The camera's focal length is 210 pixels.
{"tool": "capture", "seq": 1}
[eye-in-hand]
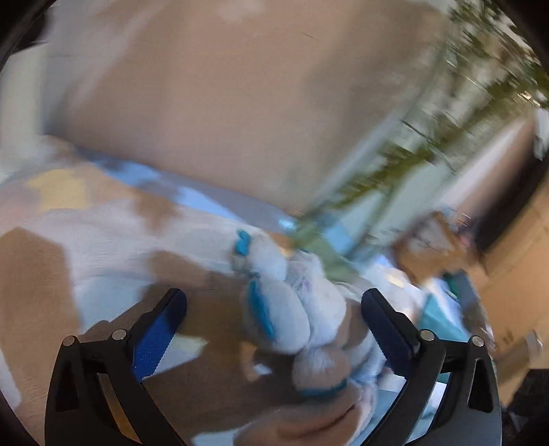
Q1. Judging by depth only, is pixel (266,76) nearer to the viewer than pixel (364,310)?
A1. no

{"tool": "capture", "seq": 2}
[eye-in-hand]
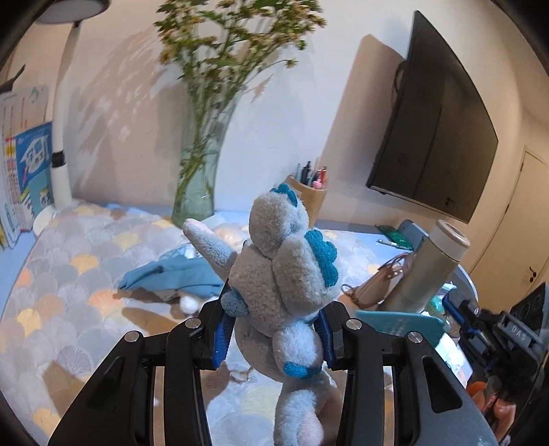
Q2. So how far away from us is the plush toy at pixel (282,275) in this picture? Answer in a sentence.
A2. Its depth is about 78 mm.

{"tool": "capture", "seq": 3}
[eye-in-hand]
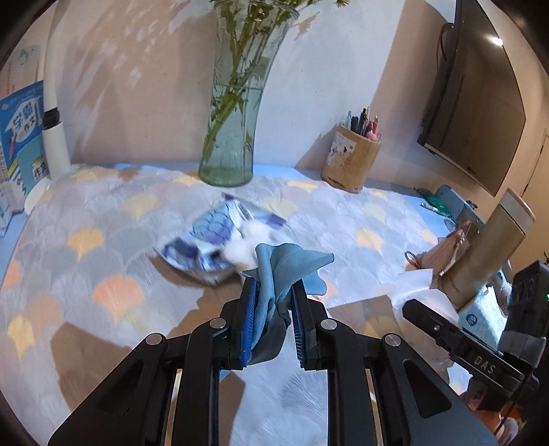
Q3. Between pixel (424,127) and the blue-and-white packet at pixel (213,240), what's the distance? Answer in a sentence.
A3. It's about 469 mm.

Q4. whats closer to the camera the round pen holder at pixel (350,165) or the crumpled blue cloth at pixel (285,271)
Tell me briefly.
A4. Closer: the crumpled blue cloth

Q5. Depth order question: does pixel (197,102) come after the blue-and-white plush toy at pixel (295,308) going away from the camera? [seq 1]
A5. yes

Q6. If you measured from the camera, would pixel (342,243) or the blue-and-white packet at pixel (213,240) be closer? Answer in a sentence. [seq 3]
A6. The blue-and-white packet at pixel (213,240) is nearer.

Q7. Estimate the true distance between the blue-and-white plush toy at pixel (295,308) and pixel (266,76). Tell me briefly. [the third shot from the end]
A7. About 179 mm apart.

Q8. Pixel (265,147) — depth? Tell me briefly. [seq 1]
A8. Depth: 205 mm.

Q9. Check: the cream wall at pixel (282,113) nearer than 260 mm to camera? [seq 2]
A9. no

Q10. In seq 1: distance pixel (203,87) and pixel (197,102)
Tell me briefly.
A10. Looks like 15 mm.

